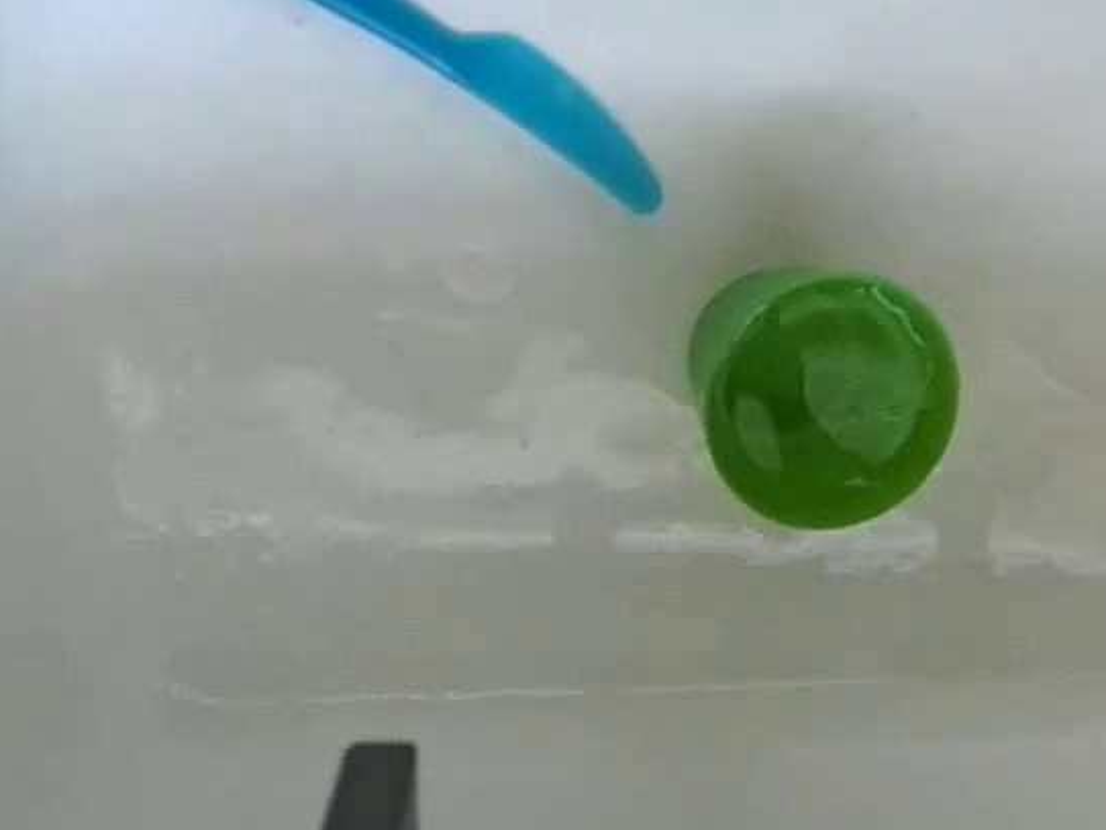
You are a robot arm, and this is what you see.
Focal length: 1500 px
how wide the green cup is?

Approximately 7.6cm.

Could you estimate how far the green cup is from the camera?

Approximately 44.6cm.

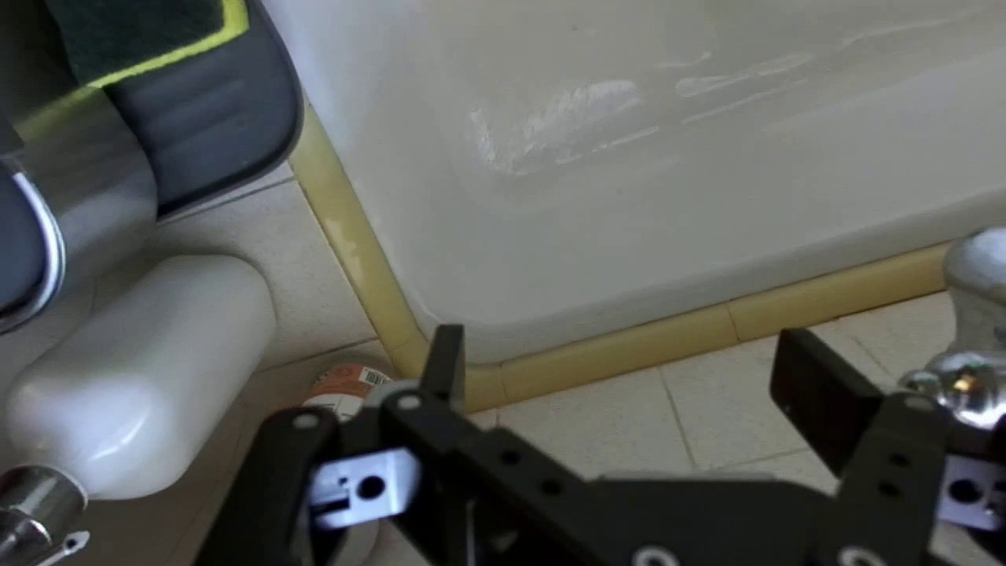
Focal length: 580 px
how wide the white bottle located at (120, 399) is?

Approximately 8.1cm.

Could you estimate how far the white bottle located at (120, 399) is from the camera?

Approximately 23.6cm.

